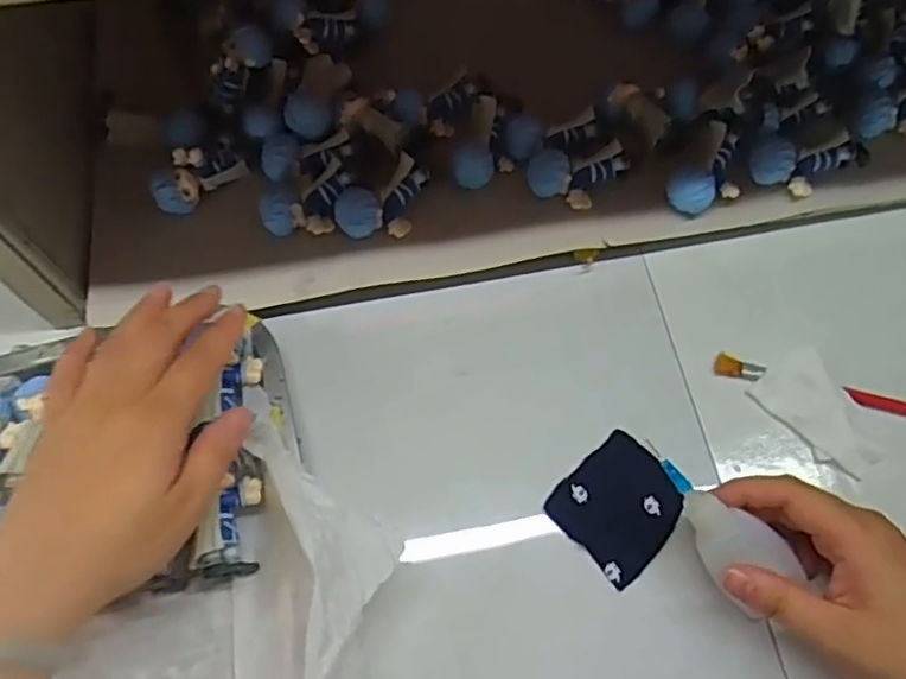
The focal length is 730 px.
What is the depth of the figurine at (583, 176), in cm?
42.0
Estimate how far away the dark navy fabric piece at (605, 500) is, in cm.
37.1
